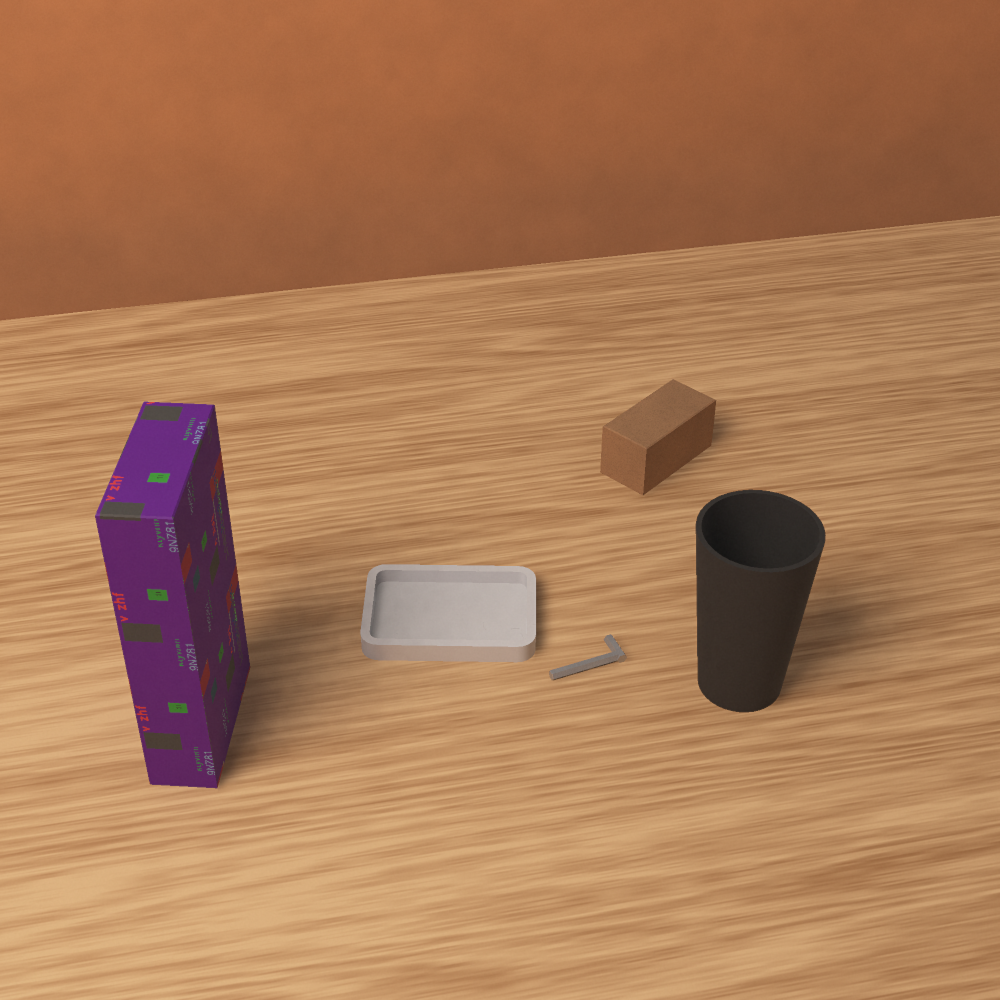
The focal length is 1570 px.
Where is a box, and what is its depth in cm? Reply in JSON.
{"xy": [176, 591], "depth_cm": 74.7}
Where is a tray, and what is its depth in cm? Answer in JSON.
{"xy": [449, 613], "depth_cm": 93.9}
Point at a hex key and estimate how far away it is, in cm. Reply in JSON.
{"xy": [591, 662], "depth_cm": 90.3}
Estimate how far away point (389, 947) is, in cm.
75.8
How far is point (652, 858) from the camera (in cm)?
80.1
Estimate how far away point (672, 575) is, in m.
0.970
